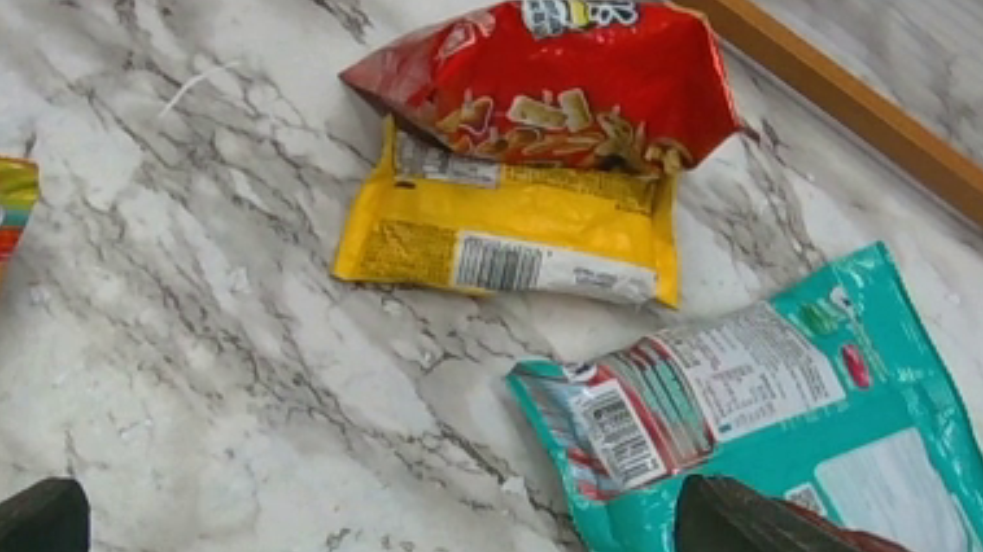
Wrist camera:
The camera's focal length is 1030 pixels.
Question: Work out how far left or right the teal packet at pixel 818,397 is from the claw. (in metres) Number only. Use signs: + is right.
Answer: +0.148

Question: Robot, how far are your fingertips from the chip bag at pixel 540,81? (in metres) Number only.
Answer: 0.211

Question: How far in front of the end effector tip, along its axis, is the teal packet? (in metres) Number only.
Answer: 0.140

